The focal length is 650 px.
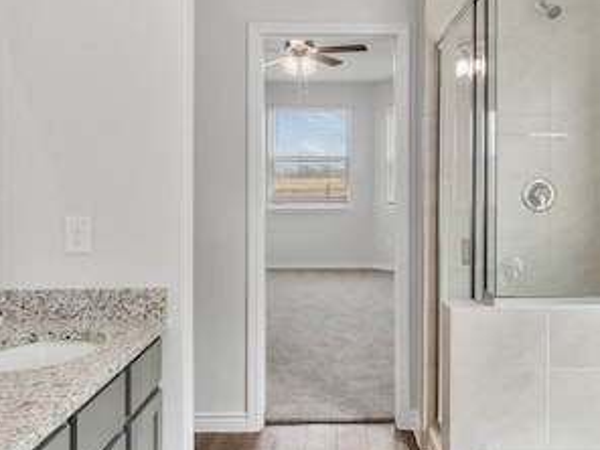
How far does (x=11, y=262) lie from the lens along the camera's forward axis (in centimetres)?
224

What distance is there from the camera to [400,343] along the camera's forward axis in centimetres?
343

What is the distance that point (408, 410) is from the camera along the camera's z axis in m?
3.41

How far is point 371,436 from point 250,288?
0.99 metres

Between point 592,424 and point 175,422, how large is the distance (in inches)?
53.5

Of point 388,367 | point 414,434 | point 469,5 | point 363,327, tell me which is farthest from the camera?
point 363,327

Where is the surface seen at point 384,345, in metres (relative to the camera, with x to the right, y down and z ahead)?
(0.68, 0.96, 5.16)

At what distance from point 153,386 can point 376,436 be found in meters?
1.60

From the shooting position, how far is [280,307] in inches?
263

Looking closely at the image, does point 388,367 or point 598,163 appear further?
point 388,367

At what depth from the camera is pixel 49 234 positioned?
2.24m

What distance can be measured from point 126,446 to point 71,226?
0.76 m

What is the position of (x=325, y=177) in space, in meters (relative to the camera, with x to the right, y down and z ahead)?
(0.36, -0.64, 8.80)

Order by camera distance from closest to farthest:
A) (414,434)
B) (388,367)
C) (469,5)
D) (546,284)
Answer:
(546,284) < (469,5) < (414,434) < (388,367)

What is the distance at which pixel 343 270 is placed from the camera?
8.72 metres

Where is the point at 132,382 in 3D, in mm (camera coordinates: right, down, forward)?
(-482, 458, 1926)

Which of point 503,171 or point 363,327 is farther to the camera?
point 363,327

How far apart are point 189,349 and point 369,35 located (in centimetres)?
197

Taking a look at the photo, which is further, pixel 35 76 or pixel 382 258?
pixel 382 258

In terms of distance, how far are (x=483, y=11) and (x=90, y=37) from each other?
1.35 m

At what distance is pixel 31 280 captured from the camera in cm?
224

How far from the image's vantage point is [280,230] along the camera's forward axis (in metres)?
8.88

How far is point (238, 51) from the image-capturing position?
11.3ft
